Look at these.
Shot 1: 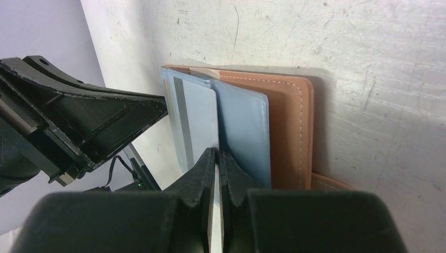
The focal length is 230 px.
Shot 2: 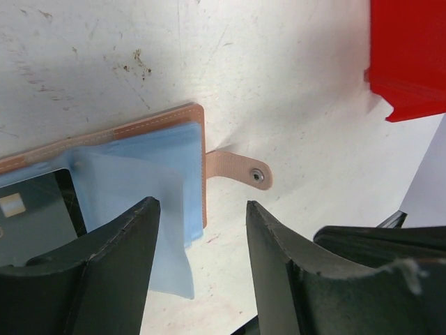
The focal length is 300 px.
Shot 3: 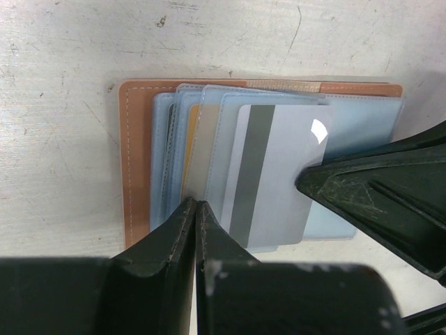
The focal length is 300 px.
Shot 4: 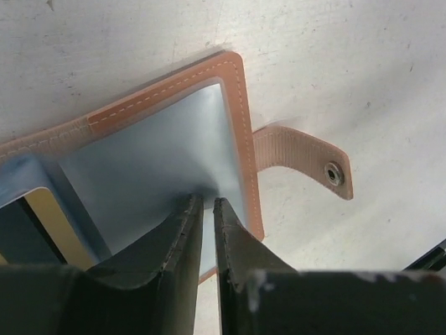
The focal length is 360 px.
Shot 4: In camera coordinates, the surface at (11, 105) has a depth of 3.9 in.
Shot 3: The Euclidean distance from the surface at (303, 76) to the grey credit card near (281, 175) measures 2.1 in.
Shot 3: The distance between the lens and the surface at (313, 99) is 6.1 in.
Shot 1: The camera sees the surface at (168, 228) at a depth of 1.2 in.
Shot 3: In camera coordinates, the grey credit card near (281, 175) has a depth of 6.5 in.
